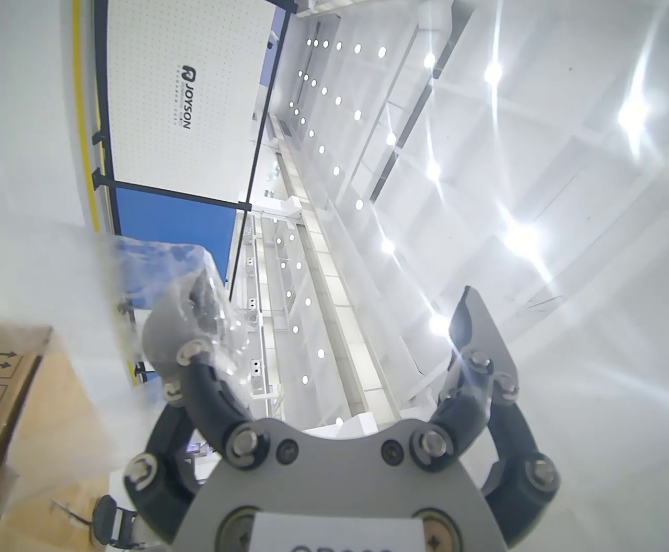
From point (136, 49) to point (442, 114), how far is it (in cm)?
525.5

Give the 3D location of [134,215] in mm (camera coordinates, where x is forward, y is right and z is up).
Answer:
(2031, -1745, 515)

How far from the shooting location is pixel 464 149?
462.4cm

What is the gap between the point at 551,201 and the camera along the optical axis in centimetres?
354.2

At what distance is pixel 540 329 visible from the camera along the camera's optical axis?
3.577 meters

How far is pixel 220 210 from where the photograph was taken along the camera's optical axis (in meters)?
2.219

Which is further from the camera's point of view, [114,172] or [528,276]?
[528,276]

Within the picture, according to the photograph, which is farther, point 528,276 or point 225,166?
point 528,276

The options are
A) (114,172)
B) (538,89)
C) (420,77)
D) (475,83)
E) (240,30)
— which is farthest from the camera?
(420,77)

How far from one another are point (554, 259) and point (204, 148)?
4510 millimetres

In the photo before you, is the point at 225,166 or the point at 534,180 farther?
the point at 534,180

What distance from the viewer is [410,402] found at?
554.5 centimetres

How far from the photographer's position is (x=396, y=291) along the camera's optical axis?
19.175 ft

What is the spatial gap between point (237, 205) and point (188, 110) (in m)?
0.778

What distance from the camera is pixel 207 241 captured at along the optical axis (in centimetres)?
238.1

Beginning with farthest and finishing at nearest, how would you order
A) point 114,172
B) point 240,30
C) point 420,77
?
point 420,77
point 114,172
point 240,30

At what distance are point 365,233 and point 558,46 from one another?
4935mm

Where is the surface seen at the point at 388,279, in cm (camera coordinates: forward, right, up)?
(607.6, 115.2, -9.5)

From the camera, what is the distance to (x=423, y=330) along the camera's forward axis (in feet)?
17.191

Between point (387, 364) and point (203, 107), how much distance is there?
18.839ft

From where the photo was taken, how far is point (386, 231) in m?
6.162

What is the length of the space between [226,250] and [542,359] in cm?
448.7

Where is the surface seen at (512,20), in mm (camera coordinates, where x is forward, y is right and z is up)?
(3824, 2980, 4448)
